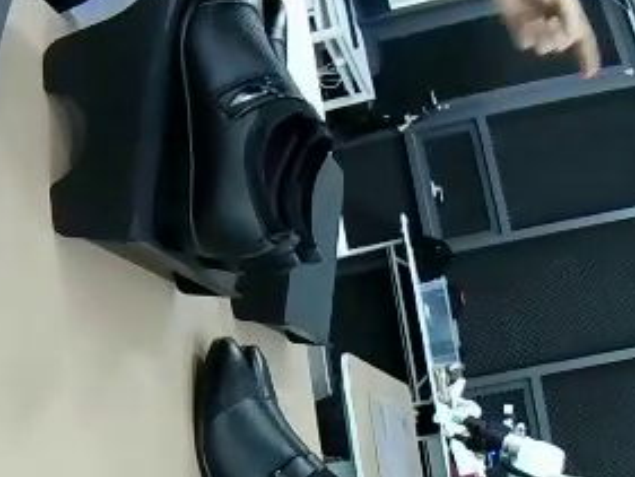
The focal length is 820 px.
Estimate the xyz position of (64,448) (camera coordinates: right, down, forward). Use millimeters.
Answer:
(-169, 138, 517)

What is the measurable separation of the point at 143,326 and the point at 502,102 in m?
4.657

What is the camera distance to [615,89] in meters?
4.841

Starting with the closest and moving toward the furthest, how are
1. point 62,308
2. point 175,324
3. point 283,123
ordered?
point 62,308
point 283,123
point 175,324

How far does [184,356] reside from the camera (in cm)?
75.7

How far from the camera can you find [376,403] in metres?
2.339

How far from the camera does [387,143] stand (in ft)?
17.213

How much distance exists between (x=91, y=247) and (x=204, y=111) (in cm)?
14.0

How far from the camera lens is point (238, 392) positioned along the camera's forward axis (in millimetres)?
769

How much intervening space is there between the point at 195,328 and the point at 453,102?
4565mm

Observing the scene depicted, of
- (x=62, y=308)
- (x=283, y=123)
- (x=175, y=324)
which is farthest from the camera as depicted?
(x=175, y=324)

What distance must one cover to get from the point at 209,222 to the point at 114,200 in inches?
2.78

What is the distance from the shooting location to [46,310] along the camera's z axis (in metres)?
0.538

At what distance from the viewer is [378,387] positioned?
239.5 cm

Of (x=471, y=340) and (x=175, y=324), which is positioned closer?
(x=175, y=324)

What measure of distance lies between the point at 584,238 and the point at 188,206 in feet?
14.831

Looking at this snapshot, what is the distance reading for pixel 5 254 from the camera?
504 mm

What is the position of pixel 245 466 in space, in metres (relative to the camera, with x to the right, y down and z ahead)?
(-0.066, 0.210, 0.734)

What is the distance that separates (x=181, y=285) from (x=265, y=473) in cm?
19.5

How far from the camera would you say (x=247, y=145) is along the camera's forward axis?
0.589 meters

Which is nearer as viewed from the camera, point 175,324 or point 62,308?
point 62,308

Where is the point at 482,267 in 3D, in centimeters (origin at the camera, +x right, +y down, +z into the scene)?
(101.1, 17.0, 495.6)
